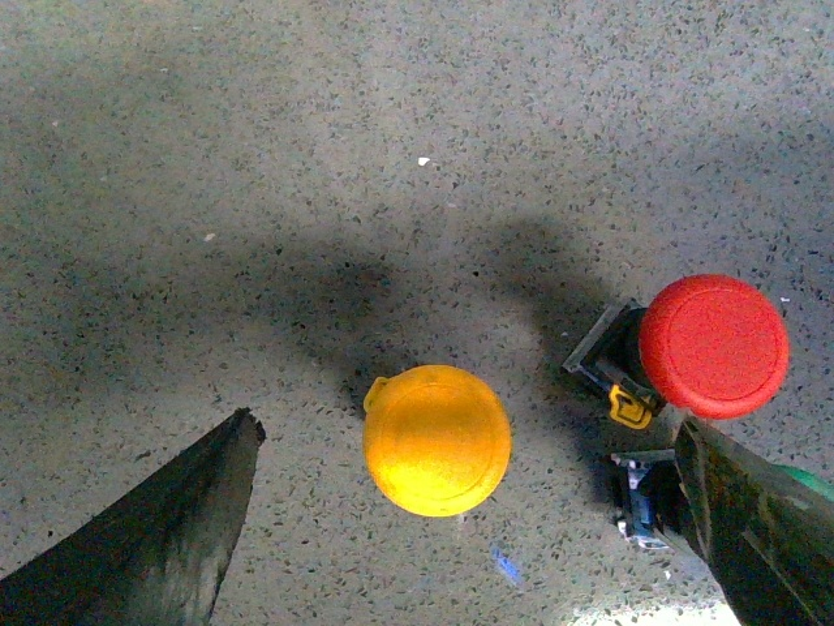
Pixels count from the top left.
> If the robot collected items in top-down order as shown in the photo, which of the red button @ (713,338) or the yellow button @ (438,440) would be collected earlier?
The red button.
> If the arm must grab whichever item is horizontally nearer the right edge of the image, which does it take, the yellow button @ (438,440) or the red button @ (713,338)?
The red button.
> If the red button @ (713,338) slides left in the image, does the sideways gap between it and the yellow button @ (438,440) get smaller?
Yes.
